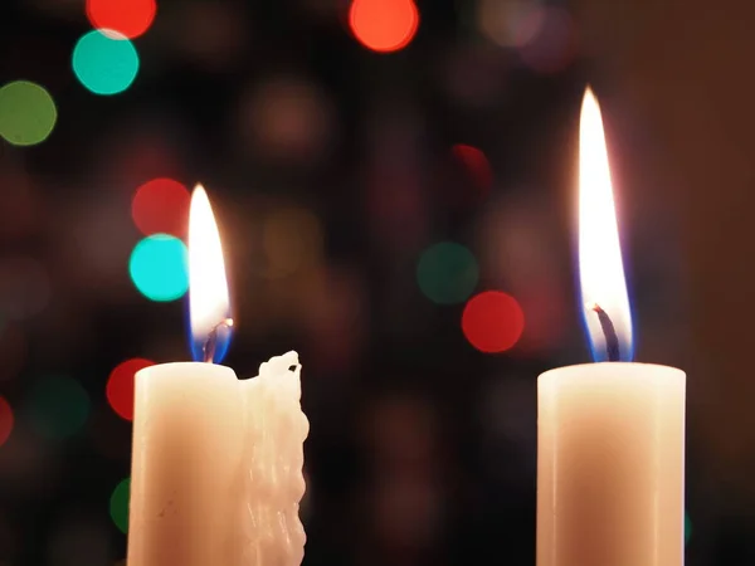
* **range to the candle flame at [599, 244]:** 0.242m
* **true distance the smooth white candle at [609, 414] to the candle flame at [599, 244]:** 0.028m
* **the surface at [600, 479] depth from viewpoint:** 0.226m
